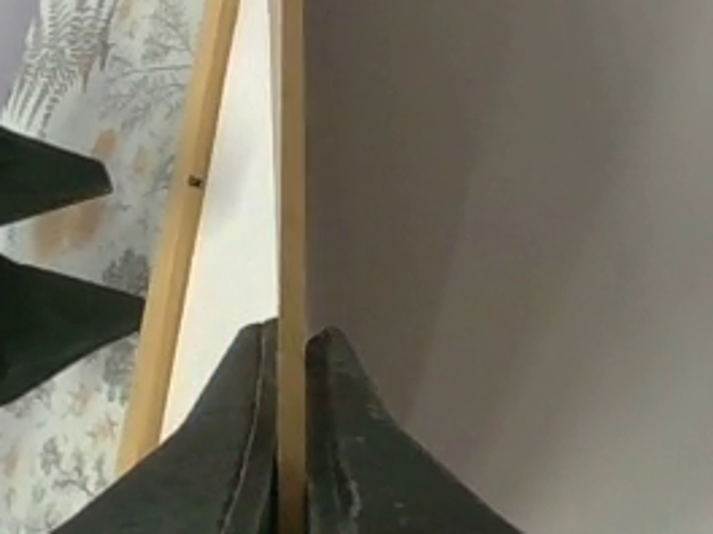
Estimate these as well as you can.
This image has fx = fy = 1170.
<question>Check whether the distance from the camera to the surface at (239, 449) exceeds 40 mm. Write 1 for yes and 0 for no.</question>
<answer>1</answer>
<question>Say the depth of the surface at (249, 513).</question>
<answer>Approx. 89 mm</answer>
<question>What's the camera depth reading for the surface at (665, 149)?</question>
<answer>Approx. 331 mm</answer>
